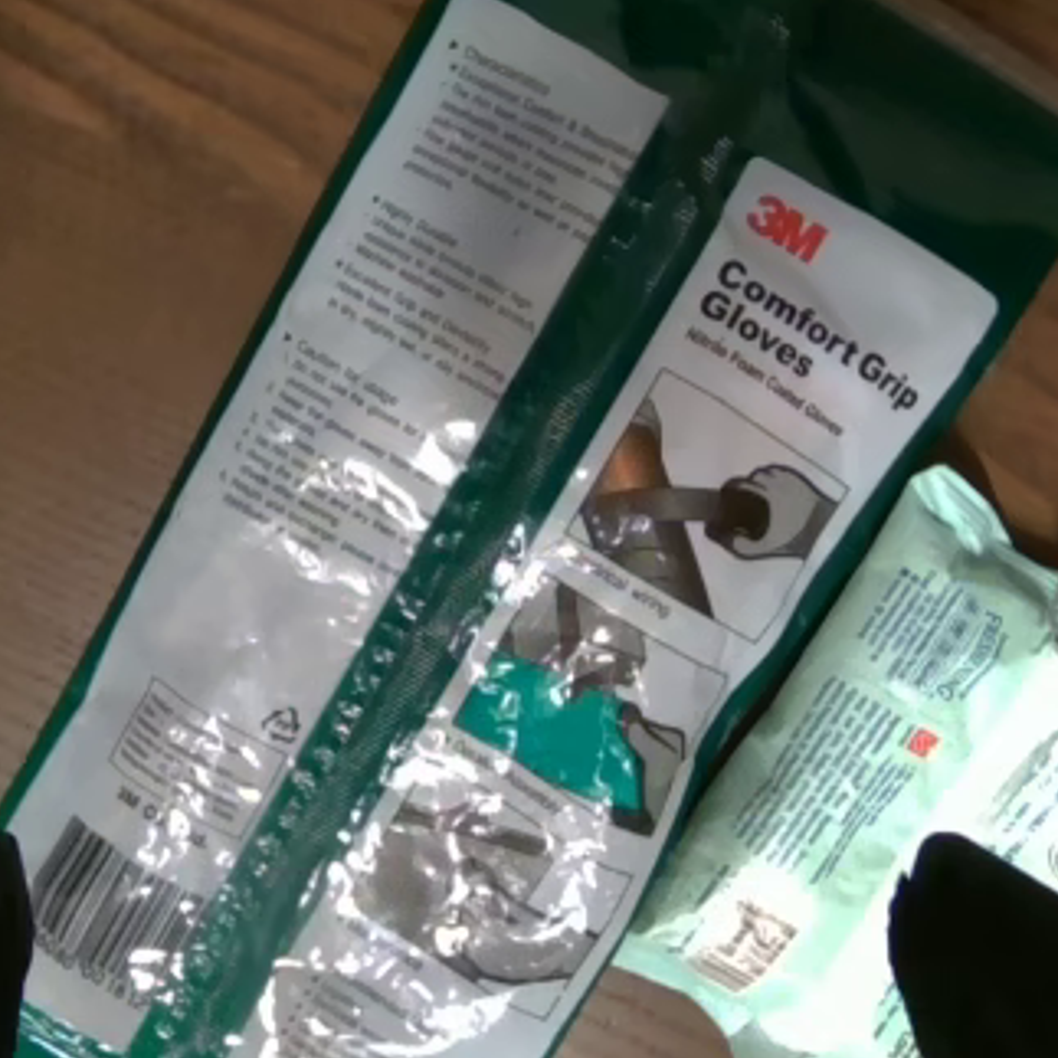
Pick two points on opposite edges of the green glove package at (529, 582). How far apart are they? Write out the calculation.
Physical size ≈ 12.9 cm
Opposite edges: (224, 394), (746, 715)
Size in the image = √((746 - 224)² + (715 - 394)²) = 613 px
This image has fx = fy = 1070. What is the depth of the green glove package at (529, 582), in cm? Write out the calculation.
Distance = focal length × physical size / size in the image = 1070 × 12.9 / 613 = 22.5 cm
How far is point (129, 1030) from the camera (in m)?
0.238
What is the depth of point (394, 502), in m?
0.222
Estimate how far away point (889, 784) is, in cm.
21.5
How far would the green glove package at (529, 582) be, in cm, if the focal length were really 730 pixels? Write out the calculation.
Distance = focal length × physical size / size in the image = 730 × 12.9 / 613 = 15.4 cm
